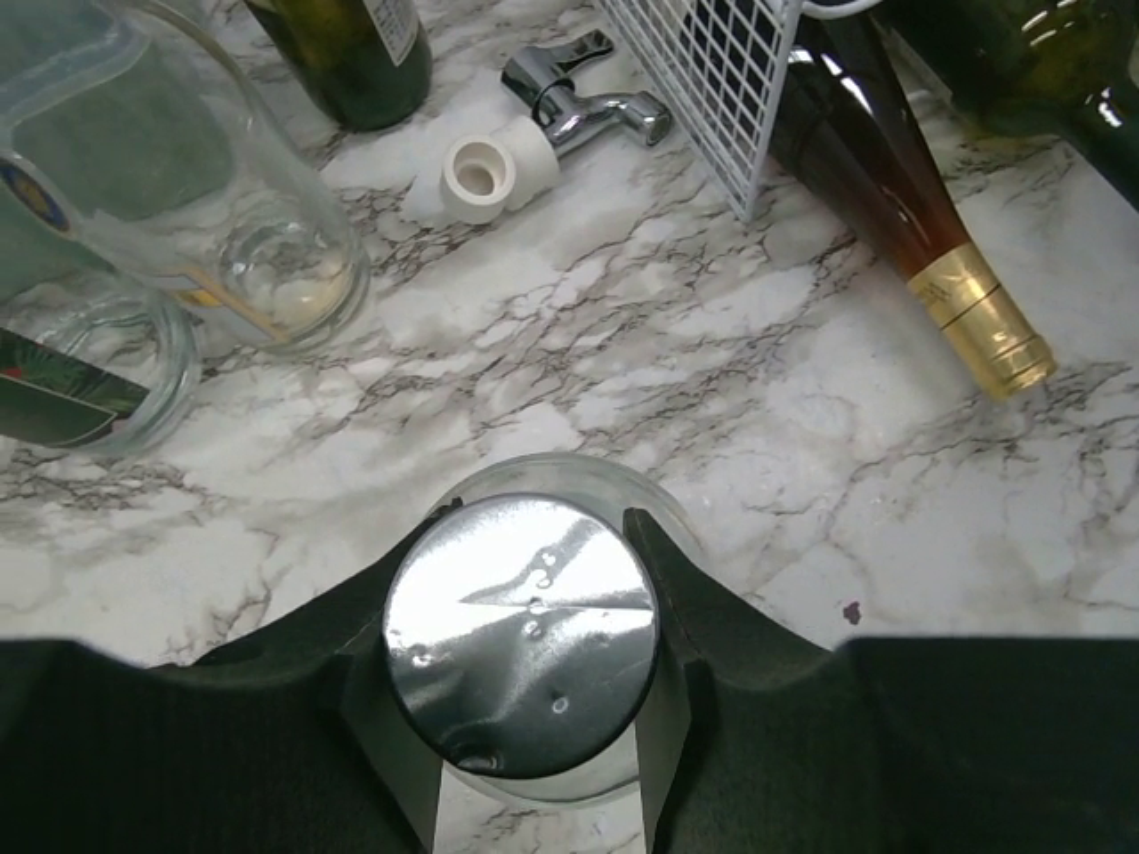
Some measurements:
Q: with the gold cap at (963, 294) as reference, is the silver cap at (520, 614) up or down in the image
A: Down.
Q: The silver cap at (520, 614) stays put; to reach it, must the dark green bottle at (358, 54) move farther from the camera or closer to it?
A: Closer.
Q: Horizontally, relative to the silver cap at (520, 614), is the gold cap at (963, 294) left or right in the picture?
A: Right.
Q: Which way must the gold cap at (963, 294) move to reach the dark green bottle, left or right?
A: Left.
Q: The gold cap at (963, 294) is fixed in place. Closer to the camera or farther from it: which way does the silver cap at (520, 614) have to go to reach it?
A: Farther.
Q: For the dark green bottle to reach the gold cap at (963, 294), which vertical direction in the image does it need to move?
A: Down.
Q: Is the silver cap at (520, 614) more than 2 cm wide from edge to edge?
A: Yes.
